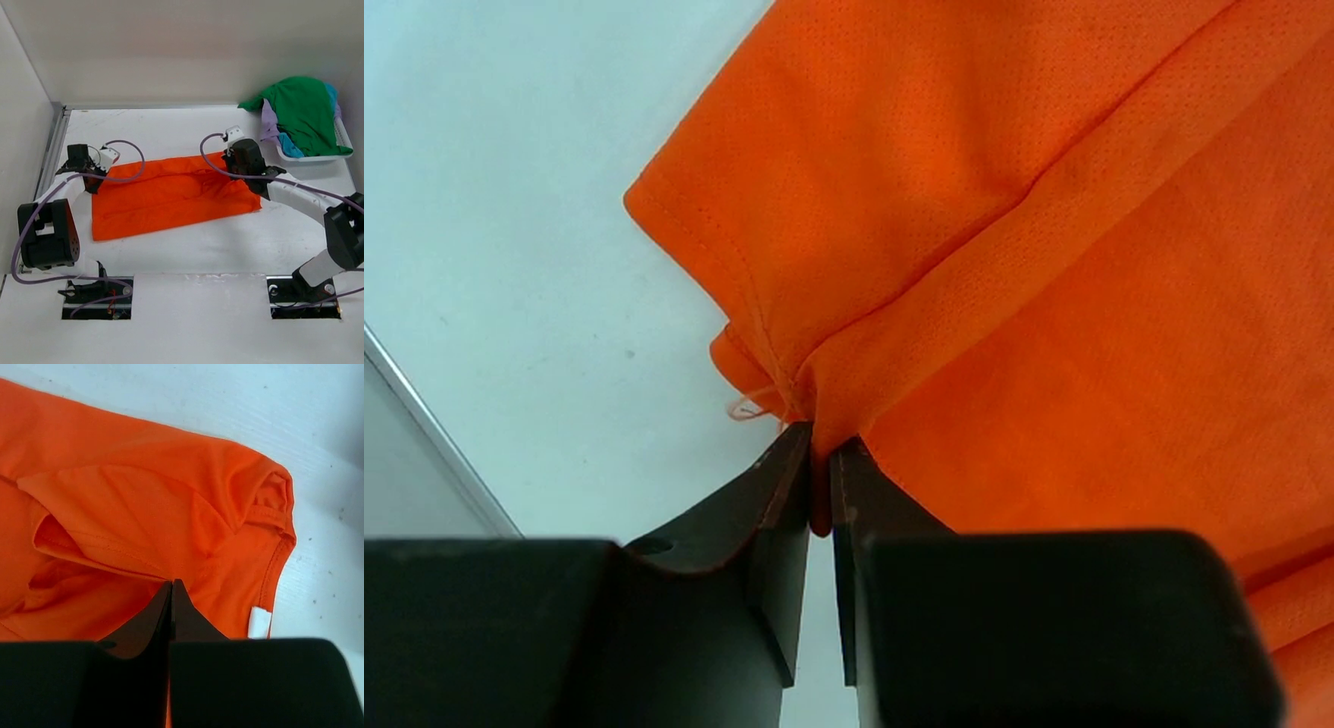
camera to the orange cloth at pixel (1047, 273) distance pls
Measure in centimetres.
13.9

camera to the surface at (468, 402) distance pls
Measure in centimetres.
22.7

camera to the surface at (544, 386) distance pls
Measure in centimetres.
21.3

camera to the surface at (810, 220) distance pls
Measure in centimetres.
15.1

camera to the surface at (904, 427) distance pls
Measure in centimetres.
17.1

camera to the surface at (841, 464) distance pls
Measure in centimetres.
11.1

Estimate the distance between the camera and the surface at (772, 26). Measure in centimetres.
13.8

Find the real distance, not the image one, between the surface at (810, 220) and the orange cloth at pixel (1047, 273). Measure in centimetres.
6.0

